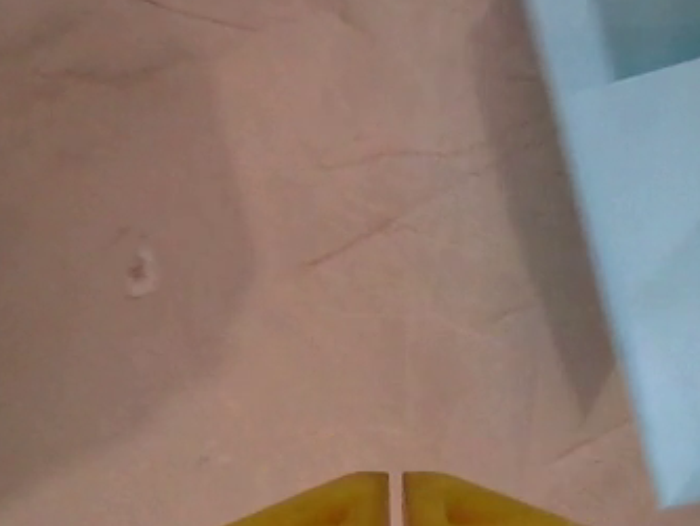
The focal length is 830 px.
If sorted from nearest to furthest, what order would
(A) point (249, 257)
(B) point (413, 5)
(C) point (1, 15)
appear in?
(C) point (1, 15), (A) point (249, 257), (B) point (413, 5)

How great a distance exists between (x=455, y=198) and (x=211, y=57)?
6.6cm

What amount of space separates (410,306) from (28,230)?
0.266 ft

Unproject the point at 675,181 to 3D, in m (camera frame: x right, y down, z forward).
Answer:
(0.069, -0.017, 0.171)

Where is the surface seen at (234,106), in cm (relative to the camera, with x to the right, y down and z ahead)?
(-2.3, -3.1, 16.5)

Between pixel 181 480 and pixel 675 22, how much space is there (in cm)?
14.0

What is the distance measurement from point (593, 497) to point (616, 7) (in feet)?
0.395

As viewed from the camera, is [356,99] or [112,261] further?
[356,99]

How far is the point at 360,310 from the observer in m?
0.177

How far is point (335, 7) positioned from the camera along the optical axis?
17.9cm

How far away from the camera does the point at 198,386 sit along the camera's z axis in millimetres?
157

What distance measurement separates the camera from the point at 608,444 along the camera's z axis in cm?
21.4

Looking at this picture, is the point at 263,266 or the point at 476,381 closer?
the point at 263,266

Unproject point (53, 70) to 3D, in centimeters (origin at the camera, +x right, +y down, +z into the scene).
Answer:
(-5.2, -3.4, 14.6)

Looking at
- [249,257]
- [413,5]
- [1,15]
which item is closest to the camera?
[1,15]

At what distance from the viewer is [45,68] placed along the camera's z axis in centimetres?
14.6

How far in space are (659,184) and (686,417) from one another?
0.052m

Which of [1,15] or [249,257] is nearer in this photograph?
[1,15]

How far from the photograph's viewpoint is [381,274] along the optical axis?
180 millimetres

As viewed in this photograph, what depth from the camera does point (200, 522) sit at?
0.155 metres

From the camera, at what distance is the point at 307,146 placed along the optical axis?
0.173 m

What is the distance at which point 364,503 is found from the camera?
0.272ft

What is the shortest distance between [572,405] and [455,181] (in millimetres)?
65
